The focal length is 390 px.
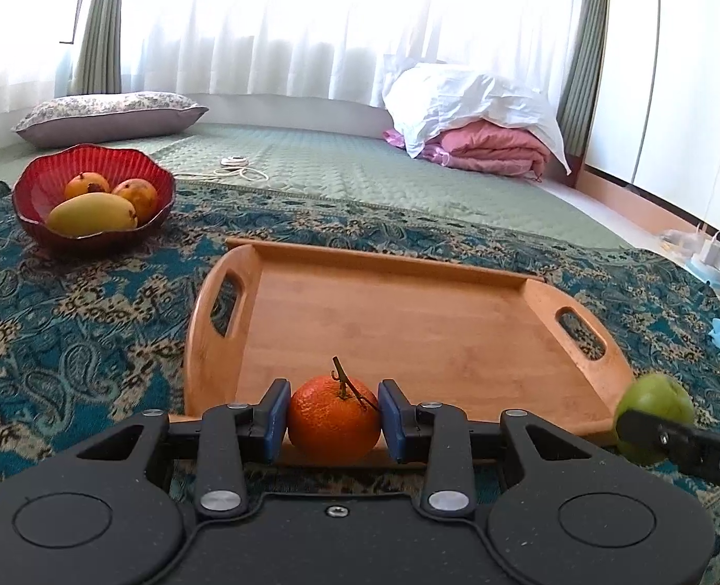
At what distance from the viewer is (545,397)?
0.28 meters

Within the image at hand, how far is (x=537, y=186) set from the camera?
136.5 cm

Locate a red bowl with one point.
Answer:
(52, 184)

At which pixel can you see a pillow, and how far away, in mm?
(110, 117), 964 mm

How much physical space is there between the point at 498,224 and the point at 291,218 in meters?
0.44

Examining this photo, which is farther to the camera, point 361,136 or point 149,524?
point 361,136

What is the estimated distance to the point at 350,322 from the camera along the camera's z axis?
0.33 meters

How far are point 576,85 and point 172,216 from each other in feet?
6.17

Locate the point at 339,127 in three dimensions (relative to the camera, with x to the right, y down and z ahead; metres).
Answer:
(-0.085, -0.725, 1.606)

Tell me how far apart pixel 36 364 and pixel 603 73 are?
6.812ft

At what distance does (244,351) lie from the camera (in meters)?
0.27

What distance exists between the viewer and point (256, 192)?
623 millimetres

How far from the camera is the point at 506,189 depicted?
1.15 m

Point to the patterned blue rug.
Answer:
(52, 320)

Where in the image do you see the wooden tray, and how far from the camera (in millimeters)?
(417, 330), 336 millimeters

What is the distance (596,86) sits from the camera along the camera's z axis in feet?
4.61

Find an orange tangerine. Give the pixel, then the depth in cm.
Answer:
(331,422), 12.0 cm

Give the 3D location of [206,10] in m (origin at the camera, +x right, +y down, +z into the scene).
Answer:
(-0.629, -1.202, 1.237)

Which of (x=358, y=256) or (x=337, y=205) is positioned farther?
(x=337, y=205)

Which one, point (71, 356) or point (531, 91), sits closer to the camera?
point (71, 356)

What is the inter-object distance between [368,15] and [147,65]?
0.99m

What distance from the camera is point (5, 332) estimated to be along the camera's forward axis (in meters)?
0.22
